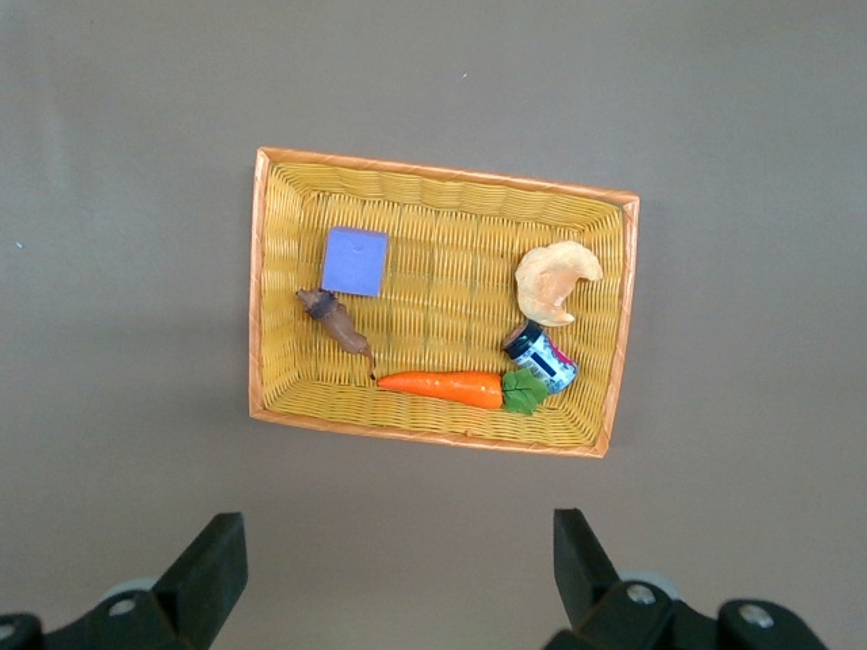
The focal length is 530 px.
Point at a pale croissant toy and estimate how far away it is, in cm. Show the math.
Position in the image: (549, 271)
Edges: (530, 317), (577, 243)
Apparent size = sqrt((577 - 530)^2 + (317 - 243)^2) = 88 px
Physical size: about 9.3 cm
Distance = focal length * physical size / apparent size = 530 * 9.3 / 88 = 56.0 cm
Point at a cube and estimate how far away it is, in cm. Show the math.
Position in the image: (354, 270)
Edges: (350, 293), (359, 229)
Apparent size = sqrt((359 - 350)^2 + (293 - 229)^2) = 65 px
Physical size: about 6.5 cm
Distance = focal length * physical size / apparent size = 530 * 6.5 / 65 = 53.0 cm
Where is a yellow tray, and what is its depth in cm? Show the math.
Position in the image: (458, 226)
Edges: (251, 283), (628, 328)
Apparent size = sqrt((628 - 251)^2 + (328 - 283)^2) = 380 px
Physical size: about 39.0 cm
Distance = focal length * physical size / apparent size = 530 * 39.0 / 380 = 54.4 cm
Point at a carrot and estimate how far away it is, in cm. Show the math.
Position in the image: (477, 389)
Edges: (378, 380), (501, 391)
Apparent size = sqrt((501 - 378)^2 + (391 - 380)^2) = 123 px
Physical size: about 13.9 cm
Distance = focal length * physical size / apparent size = 530 * 13.9 / 123 = 59.9 cm
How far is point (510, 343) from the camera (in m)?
0.577
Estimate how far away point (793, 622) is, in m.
0.094
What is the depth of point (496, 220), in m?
0.585
